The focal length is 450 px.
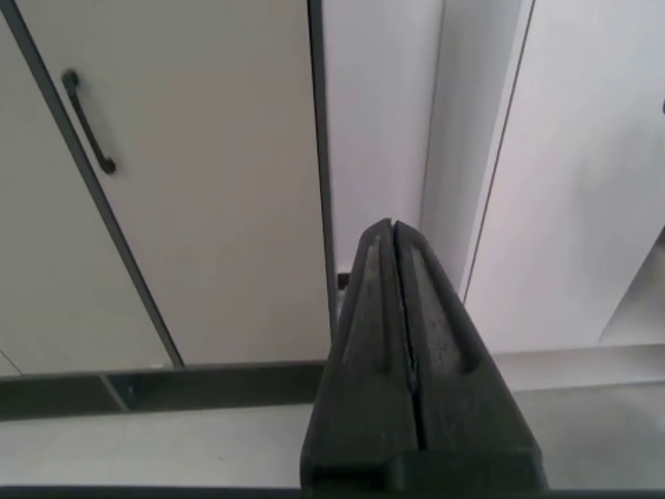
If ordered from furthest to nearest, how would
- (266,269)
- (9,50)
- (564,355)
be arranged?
(564,355) > (266,269) > (9,50)

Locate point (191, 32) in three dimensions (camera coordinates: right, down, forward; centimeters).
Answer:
(-11.4, -17.6, 37.6)

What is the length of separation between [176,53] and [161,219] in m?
0.18

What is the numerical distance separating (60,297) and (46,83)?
27.5cm

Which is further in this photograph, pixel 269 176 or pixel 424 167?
pixel 424 167

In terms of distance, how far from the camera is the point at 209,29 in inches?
14.76

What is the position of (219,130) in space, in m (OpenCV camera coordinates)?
(-0.105, -0.111, 0.433)

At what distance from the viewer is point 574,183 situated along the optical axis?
487 mm

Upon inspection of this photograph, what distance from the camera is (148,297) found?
57.7cm

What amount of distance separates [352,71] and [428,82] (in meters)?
0.12

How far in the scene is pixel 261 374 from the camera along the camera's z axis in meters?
0.77

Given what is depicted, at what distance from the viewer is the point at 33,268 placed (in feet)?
1.80

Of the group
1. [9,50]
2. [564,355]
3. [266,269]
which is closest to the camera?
[9,50]

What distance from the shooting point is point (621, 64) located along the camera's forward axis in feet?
1.34

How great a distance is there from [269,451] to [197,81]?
1.826 ft

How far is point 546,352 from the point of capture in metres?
0.76

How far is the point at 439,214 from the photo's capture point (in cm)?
66.4

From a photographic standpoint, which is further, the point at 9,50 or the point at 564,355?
the point at 564,355

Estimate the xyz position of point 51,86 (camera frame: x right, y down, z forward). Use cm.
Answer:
(-25.0, -14.5, 41.8)

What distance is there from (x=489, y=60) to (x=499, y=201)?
14.9 cm

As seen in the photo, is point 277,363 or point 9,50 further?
point 277,363

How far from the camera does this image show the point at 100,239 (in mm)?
519

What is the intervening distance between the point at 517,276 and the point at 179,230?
1.368ft
